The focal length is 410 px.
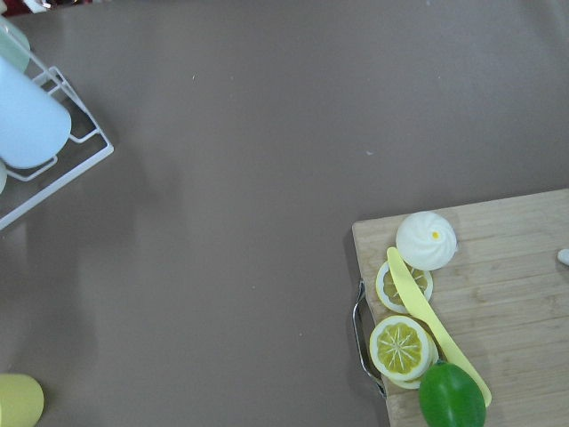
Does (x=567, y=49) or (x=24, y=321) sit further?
(x=567, y=49)

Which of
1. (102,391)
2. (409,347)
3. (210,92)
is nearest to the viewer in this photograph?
(409,347)

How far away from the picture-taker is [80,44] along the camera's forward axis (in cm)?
52.3

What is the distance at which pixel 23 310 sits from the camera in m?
0.445

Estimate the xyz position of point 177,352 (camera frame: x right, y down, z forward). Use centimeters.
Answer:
(-11.2, 14.3, 43.2)

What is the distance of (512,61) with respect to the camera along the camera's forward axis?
50.5cm

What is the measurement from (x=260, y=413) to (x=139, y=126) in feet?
1.143

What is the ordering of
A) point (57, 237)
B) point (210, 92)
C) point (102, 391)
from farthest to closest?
point (210, 92) > point (57, 237) > point (102, 391)

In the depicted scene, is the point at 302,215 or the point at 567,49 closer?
the point at 302,215

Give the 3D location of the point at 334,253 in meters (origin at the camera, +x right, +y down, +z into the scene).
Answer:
(0.055, 0.041, 0.454)

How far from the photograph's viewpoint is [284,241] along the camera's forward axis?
45.8 centimetres

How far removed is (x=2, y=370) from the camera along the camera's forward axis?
1.411ft

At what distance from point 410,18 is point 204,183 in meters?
0.333

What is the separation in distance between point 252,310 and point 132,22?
0.393m

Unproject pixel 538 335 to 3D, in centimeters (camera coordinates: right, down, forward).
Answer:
(25.6, 12.1, 41.7)

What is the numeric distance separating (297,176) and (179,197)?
0.451 ft

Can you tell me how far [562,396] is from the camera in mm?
404

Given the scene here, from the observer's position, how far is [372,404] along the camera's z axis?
41.6 centimetres

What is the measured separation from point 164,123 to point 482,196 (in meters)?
0.379

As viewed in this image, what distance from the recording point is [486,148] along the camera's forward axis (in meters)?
0.479

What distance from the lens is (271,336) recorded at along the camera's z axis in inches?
17.09

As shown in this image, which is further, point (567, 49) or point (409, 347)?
point (567, 49)

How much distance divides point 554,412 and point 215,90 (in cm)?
50.0
